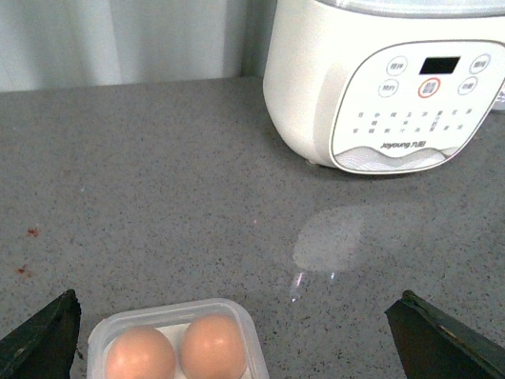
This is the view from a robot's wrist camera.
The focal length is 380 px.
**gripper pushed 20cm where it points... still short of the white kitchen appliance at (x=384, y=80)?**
Yes.

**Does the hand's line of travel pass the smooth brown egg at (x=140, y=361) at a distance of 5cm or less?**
No.

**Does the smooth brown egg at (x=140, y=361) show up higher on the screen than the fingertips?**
No.

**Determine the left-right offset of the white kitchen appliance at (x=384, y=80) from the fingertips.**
0.146m to the right.

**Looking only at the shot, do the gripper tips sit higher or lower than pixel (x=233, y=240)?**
Lower.

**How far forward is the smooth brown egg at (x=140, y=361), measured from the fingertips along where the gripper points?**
0.063m.

